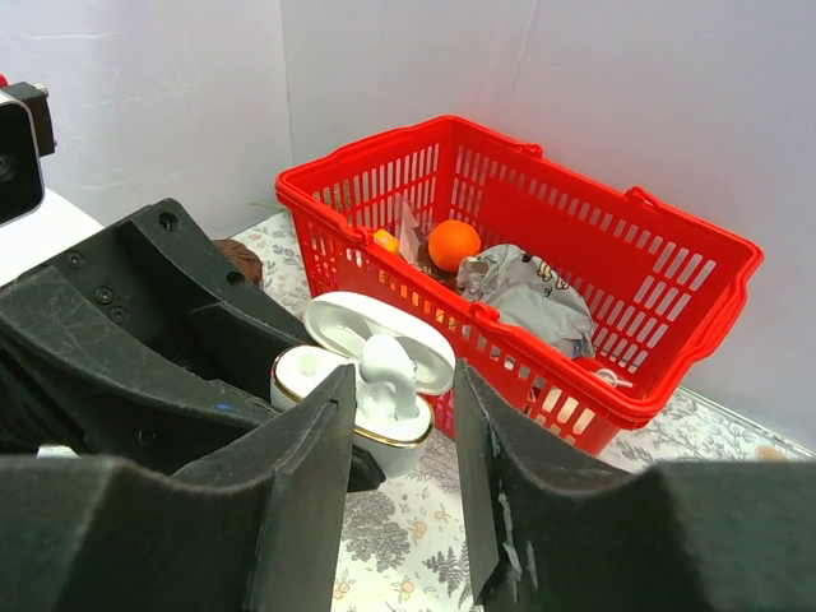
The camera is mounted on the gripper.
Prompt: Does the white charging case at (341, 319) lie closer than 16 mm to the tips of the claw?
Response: no

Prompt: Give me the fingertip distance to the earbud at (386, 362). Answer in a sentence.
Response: The gap between the jaw tips and the earbud at (386, 362) is about 7 mm.

